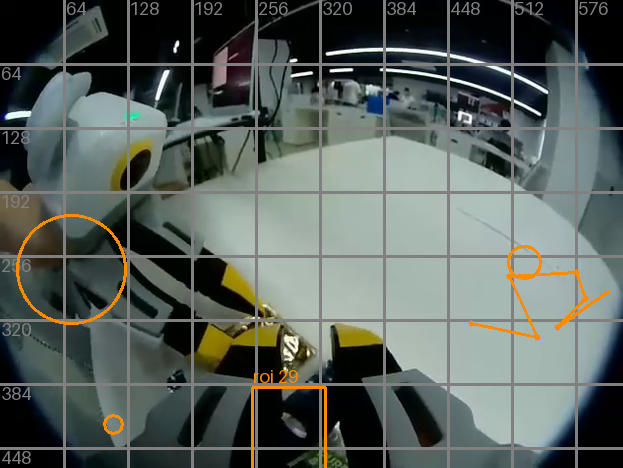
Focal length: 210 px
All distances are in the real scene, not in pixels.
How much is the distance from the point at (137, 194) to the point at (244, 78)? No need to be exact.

about 18 inches

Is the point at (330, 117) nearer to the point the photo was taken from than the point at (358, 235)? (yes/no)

no

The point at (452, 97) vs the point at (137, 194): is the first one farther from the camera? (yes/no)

yes

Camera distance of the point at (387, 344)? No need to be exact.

about 6 inches

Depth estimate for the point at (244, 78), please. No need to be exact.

about 14 inches

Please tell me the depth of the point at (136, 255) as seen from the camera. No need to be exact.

about 9 inches

